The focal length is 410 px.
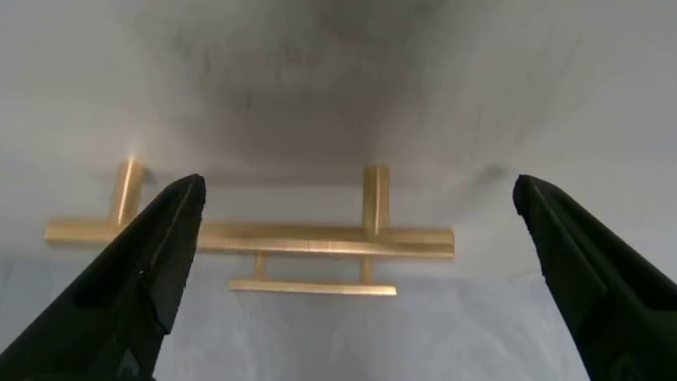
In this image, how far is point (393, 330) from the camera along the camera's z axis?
0.56 m

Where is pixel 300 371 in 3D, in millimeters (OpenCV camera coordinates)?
(-52, 250, 563)

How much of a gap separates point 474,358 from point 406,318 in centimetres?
10.0

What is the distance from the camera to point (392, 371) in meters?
0.54

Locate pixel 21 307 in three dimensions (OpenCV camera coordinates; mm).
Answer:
(-493, 182, 626)

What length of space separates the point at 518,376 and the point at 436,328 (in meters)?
0.12

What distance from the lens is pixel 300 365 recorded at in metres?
0.57

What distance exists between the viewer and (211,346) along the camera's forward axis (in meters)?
0.58

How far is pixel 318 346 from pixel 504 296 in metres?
0.27

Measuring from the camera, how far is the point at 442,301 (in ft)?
1.86

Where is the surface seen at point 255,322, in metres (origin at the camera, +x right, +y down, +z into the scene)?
(-0.119, 0.190, 0.587)

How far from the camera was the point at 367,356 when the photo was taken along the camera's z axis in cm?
55.2

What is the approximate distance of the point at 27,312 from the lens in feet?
2.03

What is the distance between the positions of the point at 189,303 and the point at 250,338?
10.7 cm

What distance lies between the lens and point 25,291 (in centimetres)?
63.4

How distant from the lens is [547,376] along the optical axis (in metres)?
0.53
